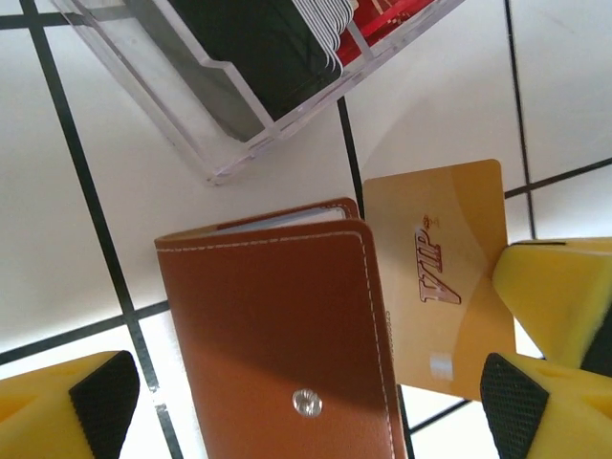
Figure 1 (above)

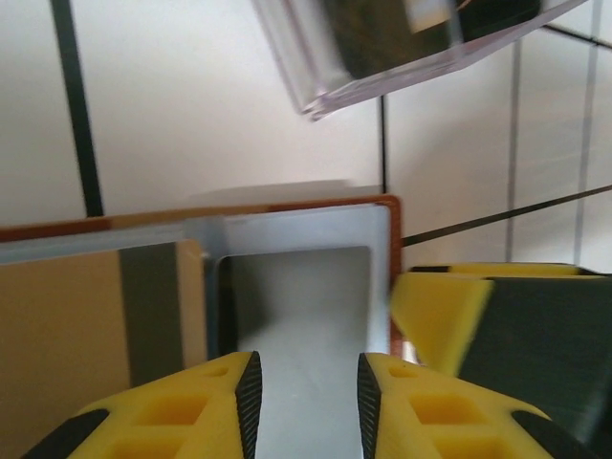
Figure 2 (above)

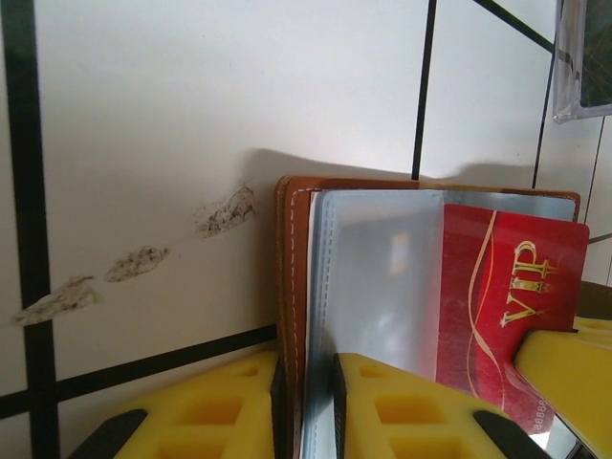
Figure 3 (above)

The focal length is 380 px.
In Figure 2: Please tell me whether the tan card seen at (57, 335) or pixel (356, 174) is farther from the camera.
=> That's pixel (356, 174).
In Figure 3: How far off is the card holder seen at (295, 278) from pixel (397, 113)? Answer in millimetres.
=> Estimated: 60 mm.
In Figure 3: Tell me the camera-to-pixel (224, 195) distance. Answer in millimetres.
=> About 78 mm.
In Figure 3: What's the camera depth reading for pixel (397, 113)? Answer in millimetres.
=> Somewhere near 109 mm.
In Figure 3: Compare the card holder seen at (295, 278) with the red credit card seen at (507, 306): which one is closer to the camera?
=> The card holder, by the look of it.
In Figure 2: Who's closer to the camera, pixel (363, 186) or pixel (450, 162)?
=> Going with pixel (363, 186).
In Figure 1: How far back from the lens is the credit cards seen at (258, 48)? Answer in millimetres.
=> About 94 mm from the camera.
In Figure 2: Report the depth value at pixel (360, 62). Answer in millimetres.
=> 114 mm, roughly.
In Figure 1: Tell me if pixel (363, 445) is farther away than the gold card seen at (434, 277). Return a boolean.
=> false
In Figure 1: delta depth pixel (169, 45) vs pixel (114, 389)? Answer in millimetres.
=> Something like 35 mm.
